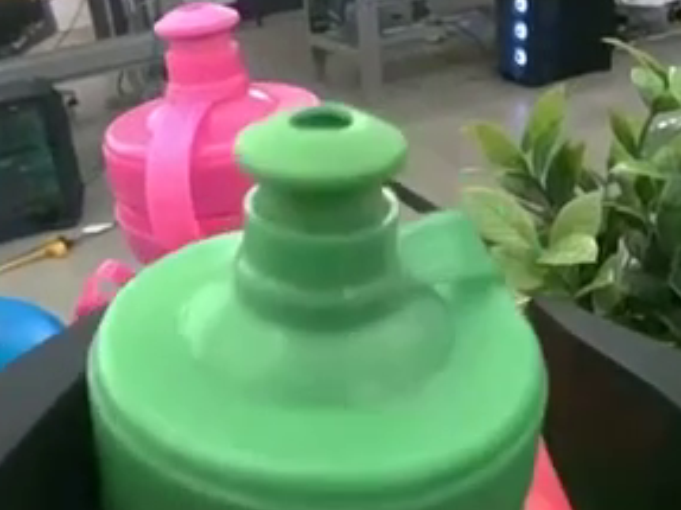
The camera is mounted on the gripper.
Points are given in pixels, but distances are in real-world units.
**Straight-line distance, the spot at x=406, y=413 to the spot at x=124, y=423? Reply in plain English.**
The spot at x=406, y=413 and the spot at x=124, y=423 are 2.6 cm apart.

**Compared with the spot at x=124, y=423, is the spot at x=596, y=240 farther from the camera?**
Yes

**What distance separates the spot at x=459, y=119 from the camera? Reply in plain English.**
Measured from the camera, the spot at x=459, y=119 is 314.0 cm away.

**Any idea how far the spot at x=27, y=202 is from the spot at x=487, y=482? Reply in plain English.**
The distance from the spot at x=27, y=202 to the spot at x=487, y=482 is 289.3 cm.

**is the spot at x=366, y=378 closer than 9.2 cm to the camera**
Yes

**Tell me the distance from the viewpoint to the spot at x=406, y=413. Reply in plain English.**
The camera's distance to the spot at x=406, y=413 comes out to 7.1 cm.

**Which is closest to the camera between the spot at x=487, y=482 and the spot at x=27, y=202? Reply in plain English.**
Checking the spot at x=487, y=482 against the spot at x=27, y=202, the one with less depth is the spot at x=487, y=482.

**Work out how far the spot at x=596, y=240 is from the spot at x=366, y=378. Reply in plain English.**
The Euclidean distance from the spot at x=596, y=240 to the spot at x=366, y=378 measures 18.3 cm.

